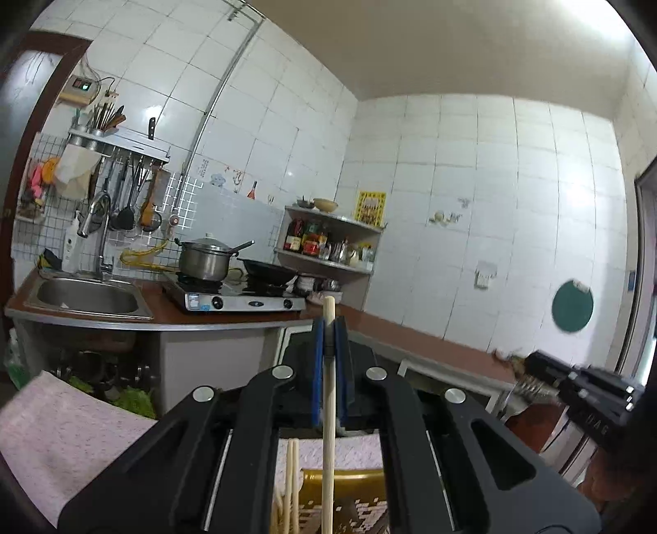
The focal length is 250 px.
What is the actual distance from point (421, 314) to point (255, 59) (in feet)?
7.020

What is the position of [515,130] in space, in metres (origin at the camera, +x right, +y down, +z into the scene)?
(1.428, -1.000, 1.336)

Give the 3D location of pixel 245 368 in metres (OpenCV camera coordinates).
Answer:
(-0.412, 0.531, 1.143)

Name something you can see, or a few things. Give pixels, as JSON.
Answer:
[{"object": "yellow holder", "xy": [349, 497]}, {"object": "fork", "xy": [530, 388]}]

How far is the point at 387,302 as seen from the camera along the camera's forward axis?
6.036 feet

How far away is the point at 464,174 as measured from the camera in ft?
5.222

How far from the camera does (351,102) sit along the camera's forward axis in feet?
7.072

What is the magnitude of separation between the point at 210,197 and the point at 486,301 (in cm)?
184.1

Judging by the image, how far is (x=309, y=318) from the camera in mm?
1353

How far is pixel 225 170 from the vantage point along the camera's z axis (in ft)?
4.520

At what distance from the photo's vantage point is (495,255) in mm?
1419

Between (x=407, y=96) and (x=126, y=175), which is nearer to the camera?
(x=126, y=175)

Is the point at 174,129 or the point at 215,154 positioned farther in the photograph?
the point at 215,154

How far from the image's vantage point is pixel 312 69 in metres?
1.674

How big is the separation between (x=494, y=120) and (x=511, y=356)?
5.626ft

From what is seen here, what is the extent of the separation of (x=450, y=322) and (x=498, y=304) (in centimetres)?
36.2

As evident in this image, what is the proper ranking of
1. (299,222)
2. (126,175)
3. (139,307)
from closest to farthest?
(139,307), (126,175), (299,222)

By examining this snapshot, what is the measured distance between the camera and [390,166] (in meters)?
1.967
